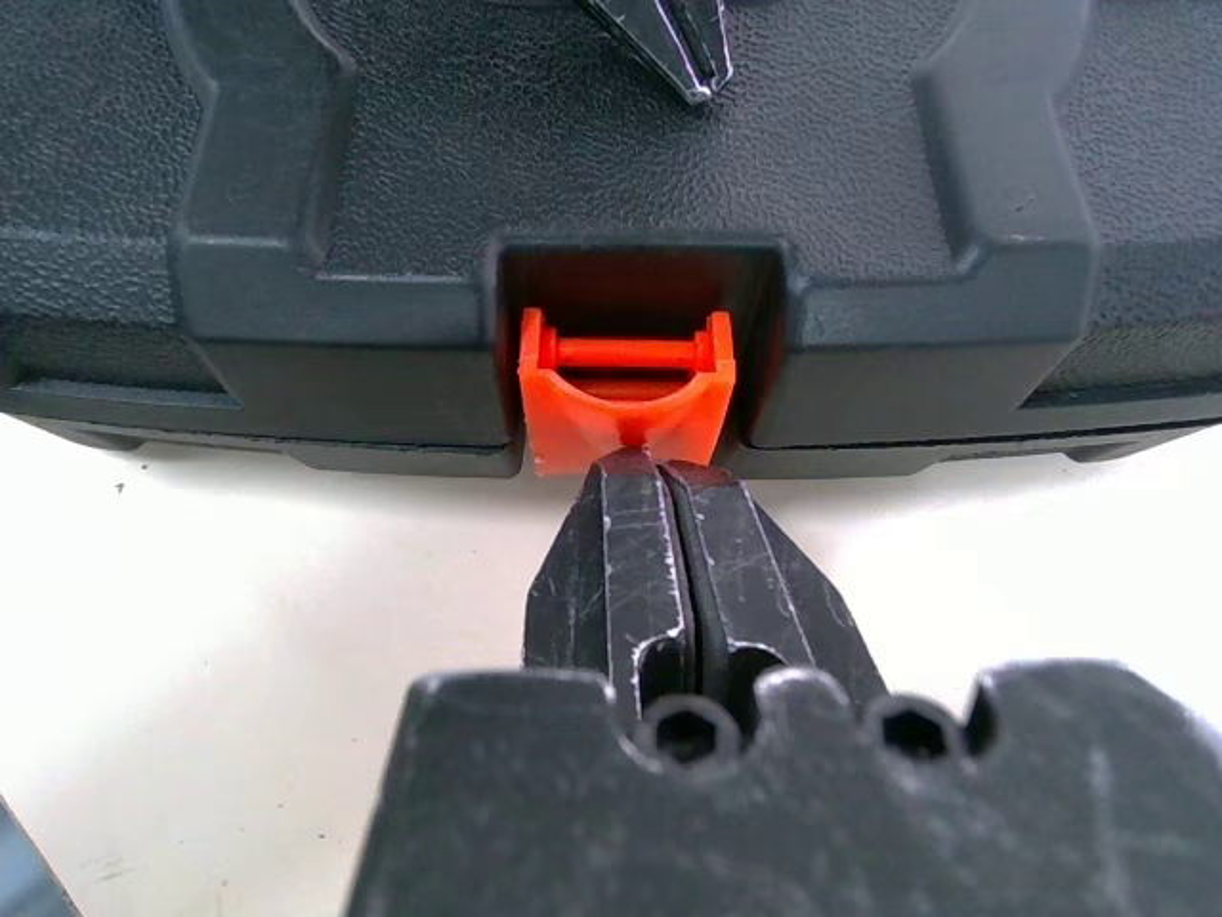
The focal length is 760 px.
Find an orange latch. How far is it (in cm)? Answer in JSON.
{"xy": [600, 396], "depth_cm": 9.8}
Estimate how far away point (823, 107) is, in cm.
10.0
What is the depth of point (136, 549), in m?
0.141
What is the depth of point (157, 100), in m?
0.101
